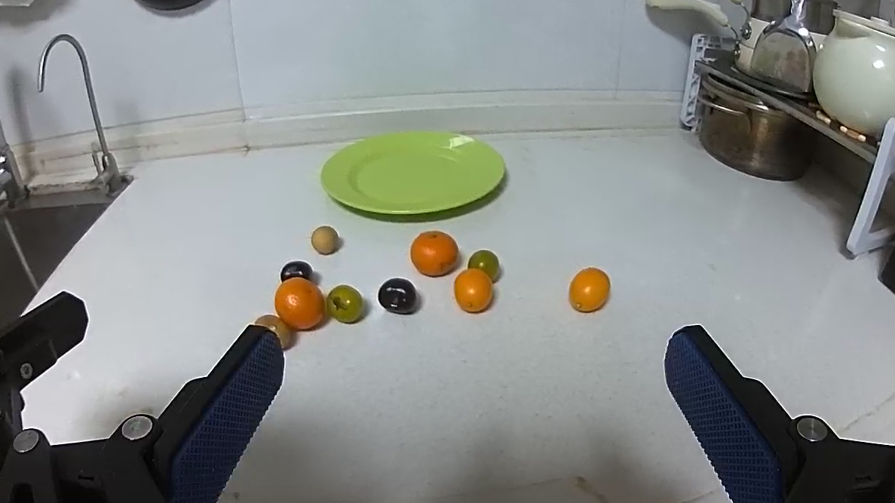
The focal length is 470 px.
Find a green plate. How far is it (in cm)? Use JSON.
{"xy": [411, 173], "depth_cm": 56.2}
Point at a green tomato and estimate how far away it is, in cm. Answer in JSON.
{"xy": [344, 302], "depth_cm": 32.9}
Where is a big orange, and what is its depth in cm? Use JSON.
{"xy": [298, 299], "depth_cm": 31.9}
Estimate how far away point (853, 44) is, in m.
0.360
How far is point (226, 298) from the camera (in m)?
0.356
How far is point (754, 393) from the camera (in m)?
0.075
